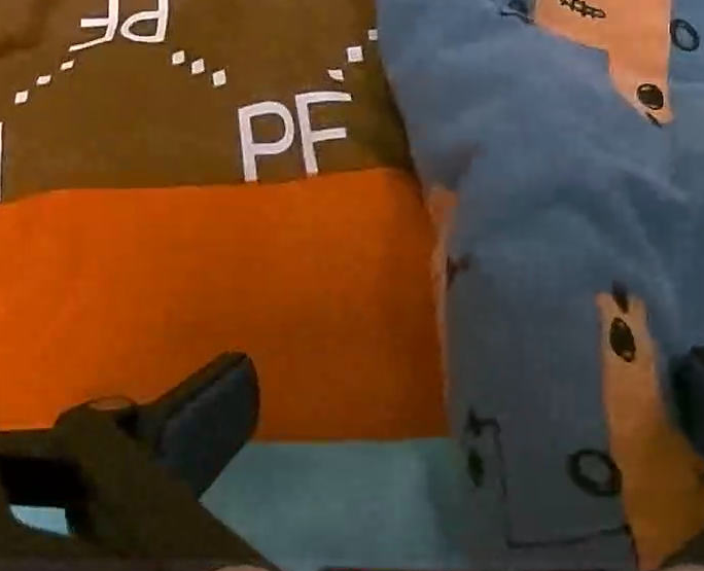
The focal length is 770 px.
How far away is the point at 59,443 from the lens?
9.1cm

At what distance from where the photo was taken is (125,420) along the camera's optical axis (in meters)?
0.10

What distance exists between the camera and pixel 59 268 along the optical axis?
0.19 metres

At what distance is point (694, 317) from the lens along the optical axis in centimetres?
14.5

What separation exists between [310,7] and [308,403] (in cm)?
11.9

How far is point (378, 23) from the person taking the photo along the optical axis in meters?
0.20

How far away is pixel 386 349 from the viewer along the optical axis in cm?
18.0

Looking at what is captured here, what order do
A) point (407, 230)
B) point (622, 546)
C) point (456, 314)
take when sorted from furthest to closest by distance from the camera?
point (407, 230) → point (456, 314) → point (622, 546)

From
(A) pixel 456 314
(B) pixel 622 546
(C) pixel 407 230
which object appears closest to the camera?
(B) pixel 622 546

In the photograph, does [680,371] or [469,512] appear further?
[469,512]

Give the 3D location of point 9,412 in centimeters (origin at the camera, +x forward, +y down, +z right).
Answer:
(17.1, 3.3, -8.4)

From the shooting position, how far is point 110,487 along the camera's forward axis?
0.267 feet

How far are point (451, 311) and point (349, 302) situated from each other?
3.3 centimetres

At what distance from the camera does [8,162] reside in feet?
0.66

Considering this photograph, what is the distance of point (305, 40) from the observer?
0.21 m

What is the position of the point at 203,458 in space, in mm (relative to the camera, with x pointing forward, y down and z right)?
(118, 28, -24)

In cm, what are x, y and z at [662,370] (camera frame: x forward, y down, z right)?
(13.9, 1.8, 5.9)

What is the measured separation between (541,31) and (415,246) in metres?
0.06

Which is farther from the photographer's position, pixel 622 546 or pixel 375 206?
pixel 375 206

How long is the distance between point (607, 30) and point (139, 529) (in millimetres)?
161

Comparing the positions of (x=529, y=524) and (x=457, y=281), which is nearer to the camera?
(x=529, y=524)
